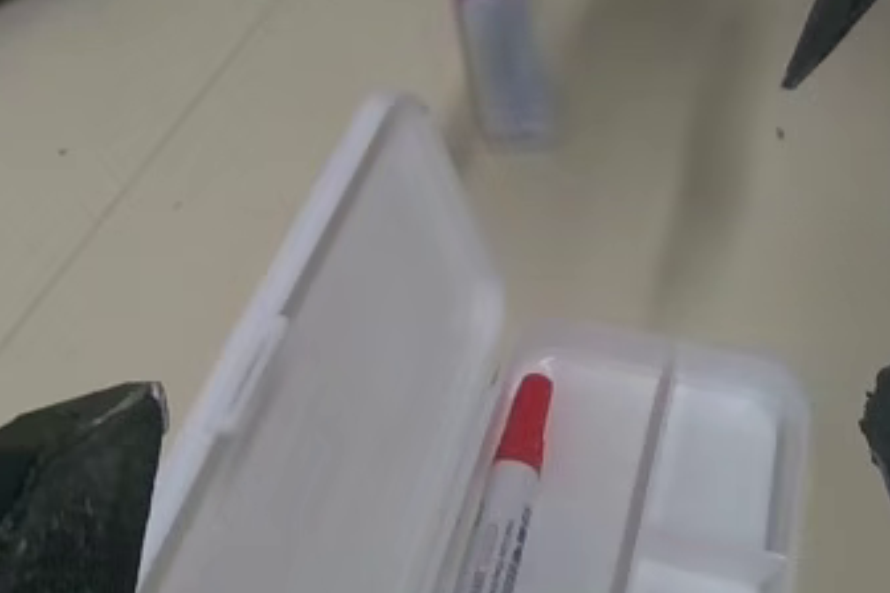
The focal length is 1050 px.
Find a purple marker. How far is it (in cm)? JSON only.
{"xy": [507, 51], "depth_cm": 40.0}
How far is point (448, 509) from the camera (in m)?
0.270
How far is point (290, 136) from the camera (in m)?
0.383
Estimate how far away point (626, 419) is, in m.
0.293
